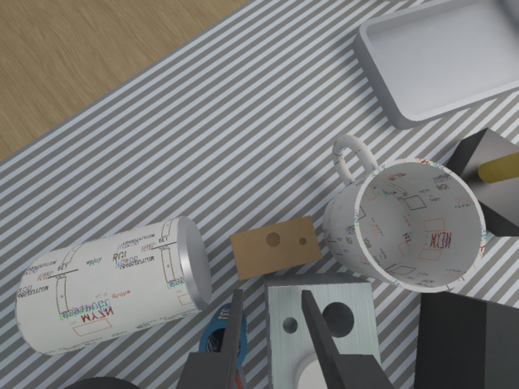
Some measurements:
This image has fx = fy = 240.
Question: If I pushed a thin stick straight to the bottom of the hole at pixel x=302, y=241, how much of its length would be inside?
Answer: approx. 4mm

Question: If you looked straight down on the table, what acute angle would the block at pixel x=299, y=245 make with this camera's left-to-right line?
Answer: approx. 14°

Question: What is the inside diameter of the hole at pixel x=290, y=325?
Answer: approx. 11mm

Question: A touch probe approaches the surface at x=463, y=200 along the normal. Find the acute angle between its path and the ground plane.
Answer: approx. 0°

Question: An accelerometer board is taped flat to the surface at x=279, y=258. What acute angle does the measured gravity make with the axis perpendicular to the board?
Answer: approx. 0°

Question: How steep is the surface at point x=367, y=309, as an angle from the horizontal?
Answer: approx. 0°

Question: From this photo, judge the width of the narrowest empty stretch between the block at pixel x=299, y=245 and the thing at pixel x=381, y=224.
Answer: approx. 14mm

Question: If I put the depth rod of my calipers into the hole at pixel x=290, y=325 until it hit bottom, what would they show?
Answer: approx. 14mm

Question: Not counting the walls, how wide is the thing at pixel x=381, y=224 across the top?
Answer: approx. 85mm

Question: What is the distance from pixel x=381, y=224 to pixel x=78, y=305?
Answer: approx. 250mm

